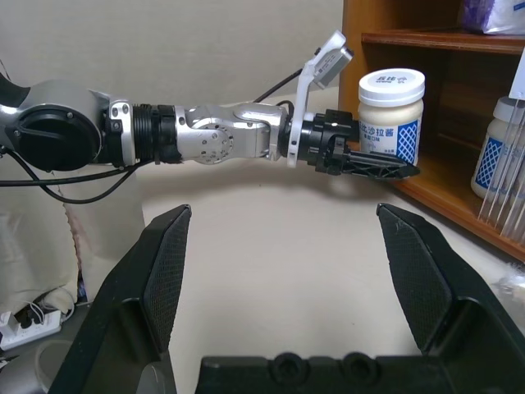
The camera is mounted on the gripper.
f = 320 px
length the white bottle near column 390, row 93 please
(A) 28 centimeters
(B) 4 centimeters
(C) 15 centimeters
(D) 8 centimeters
D

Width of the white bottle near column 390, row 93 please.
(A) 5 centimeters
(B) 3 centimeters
A

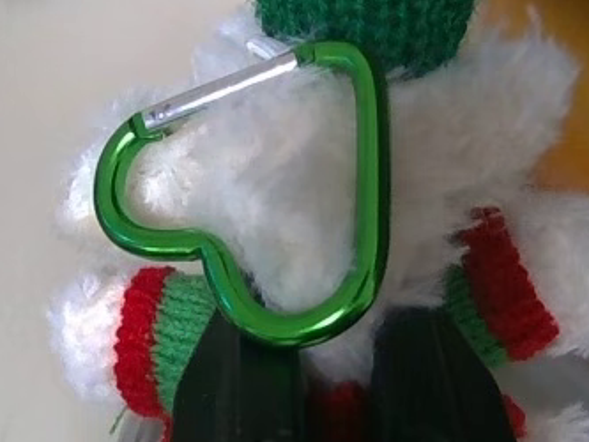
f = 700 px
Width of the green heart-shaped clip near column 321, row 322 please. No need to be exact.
4 centimeters

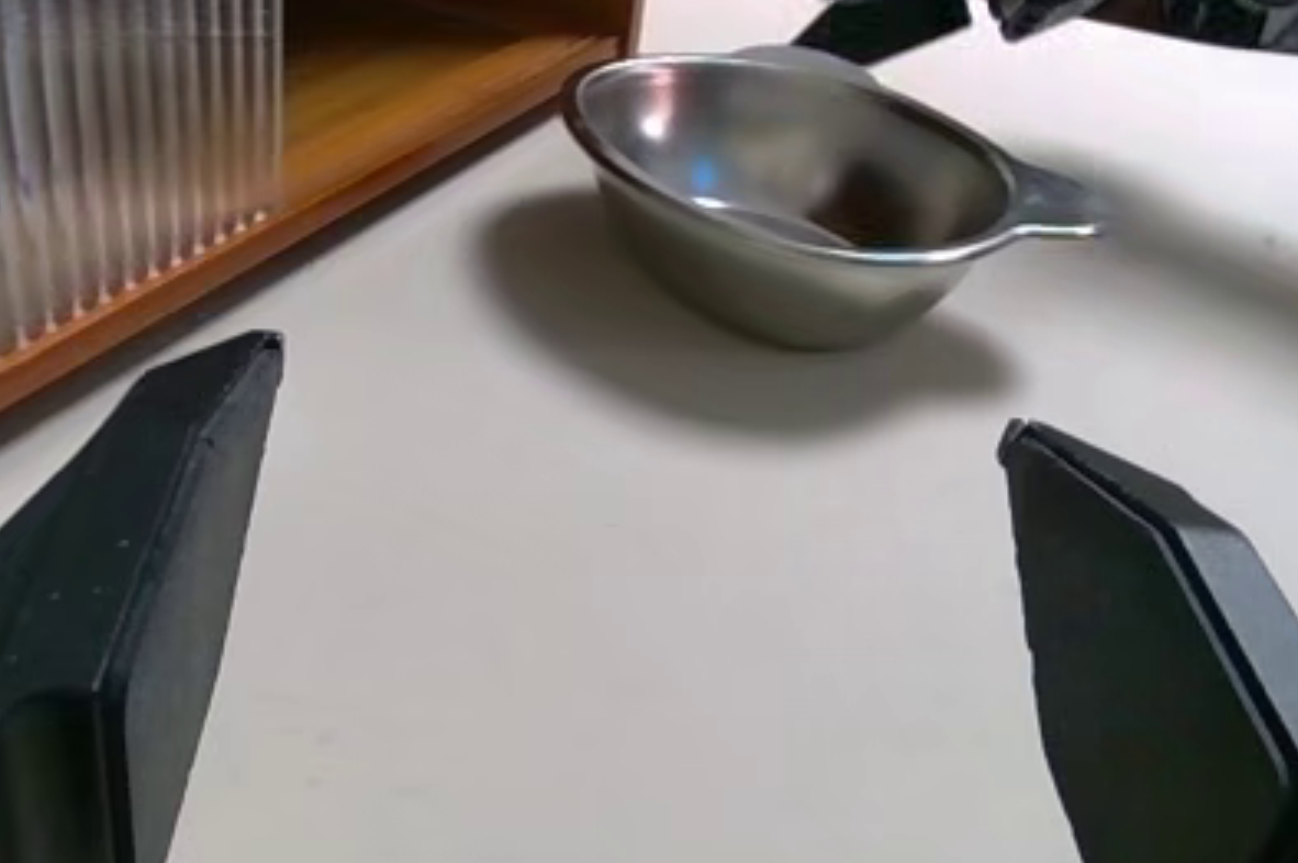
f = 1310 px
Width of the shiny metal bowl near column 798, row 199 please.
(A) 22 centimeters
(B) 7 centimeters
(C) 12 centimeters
C

